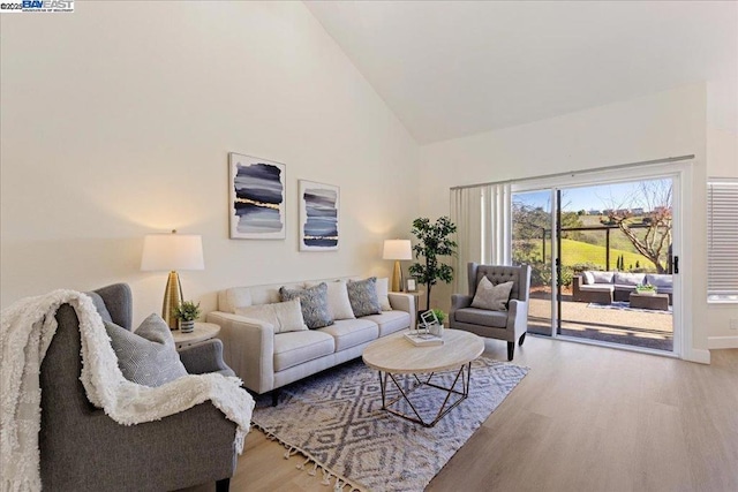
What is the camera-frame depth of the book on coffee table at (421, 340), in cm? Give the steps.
Edges: (405, 338), (443, 341)
True size across the line of sight ≈ 29.6 cm
Apparent size = √((443 − 405)² + (341 − 338)²) = 38 px
Focal length ≈ 330 px
Distance from the camera = focal length × true size / apparent size = 330 × 29.6 / 38 = 257.1 cm
